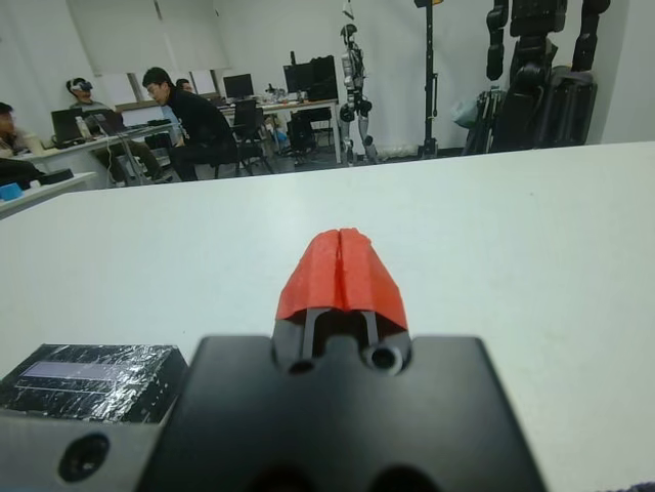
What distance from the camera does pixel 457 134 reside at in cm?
283.6

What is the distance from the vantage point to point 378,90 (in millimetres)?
2836

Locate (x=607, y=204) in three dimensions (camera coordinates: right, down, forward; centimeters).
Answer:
(31.6, -7.1, 35.3)

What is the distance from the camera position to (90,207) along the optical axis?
670 millimetres

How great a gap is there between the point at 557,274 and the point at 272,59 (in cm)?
416.7

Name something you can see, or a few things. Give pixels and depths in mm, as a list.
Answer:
- box (92, 380): 180 mm

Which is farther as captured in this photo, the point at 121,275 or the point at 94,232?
the point at 94,232

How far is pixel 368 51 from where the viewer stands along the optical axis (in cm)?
268.8

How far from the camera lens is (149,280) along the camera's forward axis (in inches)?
13.27

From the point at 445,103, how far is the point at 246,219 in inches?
113.28

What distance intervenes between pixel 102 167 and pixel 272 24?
2.365 m

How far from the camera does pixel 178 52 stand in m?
3.576

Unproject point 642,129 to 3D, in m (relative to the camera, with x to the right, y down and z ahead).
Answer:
(1.816, -0.808, 1.760)

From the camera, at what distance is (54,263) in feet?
1.364

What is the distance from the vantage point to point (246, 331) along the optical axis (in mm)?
238

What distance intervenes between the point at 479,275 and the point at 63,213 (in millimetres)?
824

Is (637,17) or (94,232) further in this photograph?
(637,17)

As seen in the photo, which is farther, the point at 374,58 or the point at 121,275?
the point at 374,58
